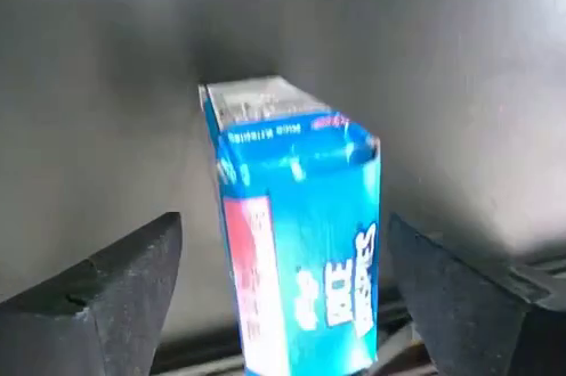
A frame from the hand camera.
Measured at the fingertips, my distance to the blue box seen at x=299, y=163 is 1.2 inches.
